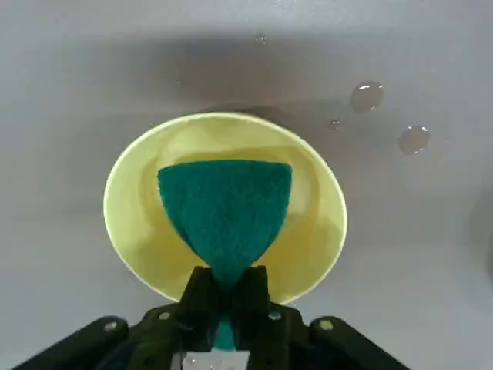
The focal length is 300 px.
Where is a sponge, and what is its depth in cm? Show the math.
Location: (226, 206)
Opposite edges: (224, 160), (224, 290)
Size in the image = 290 - 160 = 130 px
True size ≈ 5.6 cm
Distance from the camera = focal length × true size / size in the image = 300 × 5.6 / 130 = 12.9 cm
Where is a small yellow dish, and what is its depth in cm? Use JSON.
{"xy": [303, 253], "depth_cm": 17.1}
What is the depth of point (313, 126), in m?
0.170
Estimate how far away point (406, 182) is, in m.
0.183
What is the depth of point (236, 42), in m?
0.152
